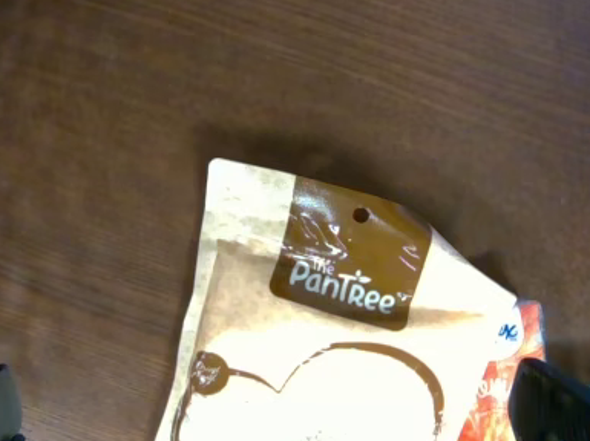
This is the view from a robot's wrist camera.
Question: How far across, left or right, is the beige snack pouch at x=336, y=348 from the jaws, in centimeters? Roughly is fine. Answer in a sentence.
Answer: Lining my fingers up with the beige snack pouch at x=336, y=348 takes a sideways move of 3 centimeters to the right.

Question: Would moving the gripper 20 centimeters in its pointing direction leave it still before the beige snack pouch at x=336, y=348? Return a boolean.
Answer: false

